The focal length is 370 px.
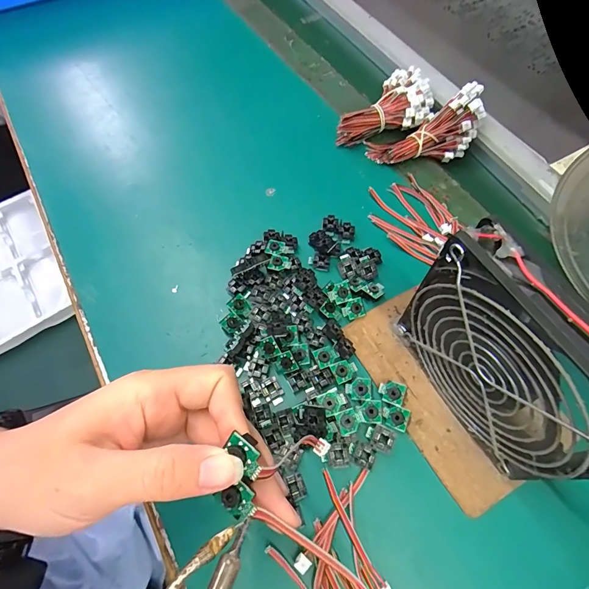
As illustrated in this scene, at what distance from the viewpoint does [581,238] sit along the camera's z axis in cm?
27.4

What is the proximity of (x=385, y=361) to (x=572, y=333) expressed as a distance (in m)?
0.132

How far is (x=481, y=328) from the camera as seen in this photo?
7.28 inches

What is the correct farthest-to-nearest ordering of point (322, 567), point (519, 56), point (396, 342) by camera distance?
point (519, 56) > point (396, 342) > point (322, 567)

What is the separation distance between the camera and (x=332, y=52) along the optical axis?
0.468 metres

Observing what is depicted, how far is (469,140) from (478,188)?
0.047 m

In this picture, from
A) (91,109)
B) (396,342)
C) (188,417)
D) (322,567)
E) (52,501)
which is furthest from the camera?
(91,109)

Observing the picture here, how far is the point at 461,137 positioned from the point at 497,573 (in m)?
0.343

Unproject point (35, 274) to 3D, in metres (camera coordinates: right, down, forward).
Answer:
(-0.437, -0.034, 0.618)

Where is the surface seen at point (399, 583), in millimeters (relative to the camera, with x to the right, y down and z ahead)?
(60, 166, 211)

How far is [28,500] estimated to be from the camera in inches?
5.36

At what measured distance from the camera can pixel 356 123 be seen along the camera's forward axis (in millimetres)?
356

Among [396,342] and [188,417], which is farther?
[396,342]

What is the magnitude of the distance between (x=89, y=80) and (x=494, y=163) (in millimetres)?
460

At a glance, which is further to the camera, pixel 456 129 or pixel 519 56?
pixel 519 56

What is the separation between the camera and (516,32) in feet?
1.532

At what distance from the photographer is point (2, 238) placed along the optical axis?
655mm

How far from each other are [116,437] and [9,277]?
2.070ft

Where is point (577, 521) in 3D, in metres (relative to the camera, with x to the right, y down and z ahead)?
(0.172, 0.138, 0.224)

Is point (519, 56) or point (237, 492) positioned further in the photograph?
point (519, 56)

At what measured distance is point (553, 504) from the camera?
0.743 ft

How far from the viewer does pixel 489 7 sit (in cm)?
49.3

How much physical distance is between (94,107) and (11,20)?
0.284 m
